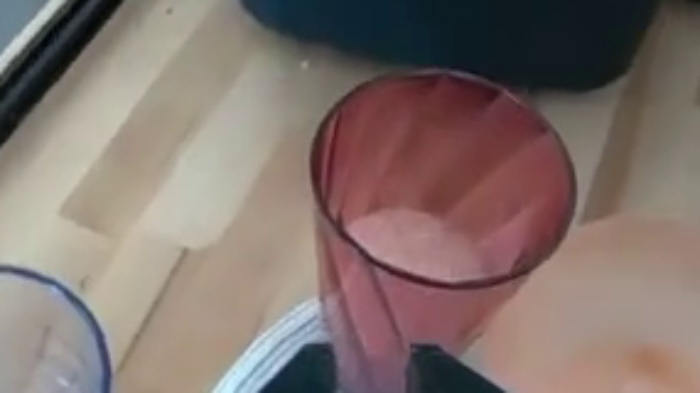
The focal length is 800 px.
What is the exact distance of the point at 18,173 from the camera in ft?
1.459

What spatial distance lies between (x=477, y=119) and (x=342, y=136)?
0.176ft

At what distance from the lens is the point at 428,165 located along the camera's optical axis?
1.073 ft

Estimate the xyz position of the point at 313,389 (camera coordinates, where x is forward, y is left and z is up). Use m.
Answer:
(0.087, 0.004, -0.021)

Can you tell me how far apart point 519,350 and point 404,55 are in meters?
0.188

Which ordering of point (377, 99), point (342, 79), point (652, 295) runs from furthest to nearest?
point (342, 79) > point (652, 295) > point (377, 99)

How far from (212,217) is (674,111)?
298mm

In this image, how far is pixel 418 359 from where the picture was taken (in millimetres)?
98

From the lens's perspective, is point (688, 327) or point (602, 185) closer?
point (688, 327)

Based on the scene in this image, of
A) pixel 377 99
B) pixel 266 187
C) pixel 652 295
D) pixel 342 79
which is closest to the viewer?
pixel 377 99

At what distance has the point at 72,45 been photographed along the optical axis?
491 millimetres

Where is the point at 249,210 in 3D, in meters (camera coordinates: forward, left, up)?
(0.447, 0.057, -0.008)

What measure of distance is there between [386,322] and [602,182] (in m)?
0.238

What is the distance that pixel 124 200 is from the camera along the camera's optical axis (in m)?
0.442

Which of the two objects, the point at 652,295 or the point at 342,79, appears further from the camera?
the point at 342,79

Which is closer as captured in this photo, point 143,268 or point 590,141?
point 143,268

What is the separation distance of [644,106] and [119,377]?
1.179ft

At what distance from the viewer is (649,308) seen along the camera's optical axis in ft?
1.359

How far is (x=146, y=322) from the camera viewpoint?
0.403m

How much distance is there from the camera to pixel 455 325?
0.286 m

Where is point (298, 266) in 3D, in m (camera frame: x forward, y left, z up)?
(0.430, 0.029, -0.038)

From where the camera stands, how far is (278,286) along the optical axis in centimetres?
42.2

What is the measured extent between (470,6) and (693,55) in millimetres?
192
